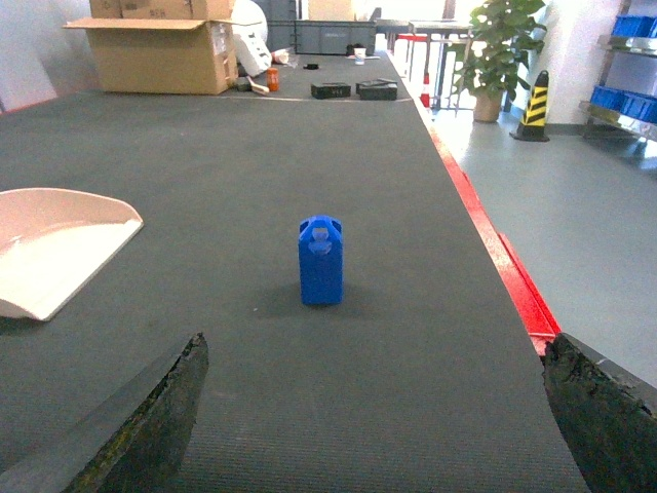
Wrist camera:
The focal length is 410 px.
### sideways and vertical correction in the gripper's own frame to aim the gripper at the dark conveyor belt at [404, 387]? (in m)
0.048 meters right, then 0.209 meters down

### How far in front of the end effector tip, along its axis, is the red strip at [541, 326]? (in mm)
About 262 millimeters

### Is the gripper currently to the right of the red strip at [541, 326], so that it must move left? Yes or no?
No

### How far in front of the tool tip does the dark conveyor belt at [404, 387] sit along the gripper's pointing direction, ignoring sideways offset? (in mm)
About 175 millimeters

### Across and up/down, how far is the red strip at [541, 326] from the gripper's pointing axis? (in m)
0.203 meters right, then 0.212 meters down

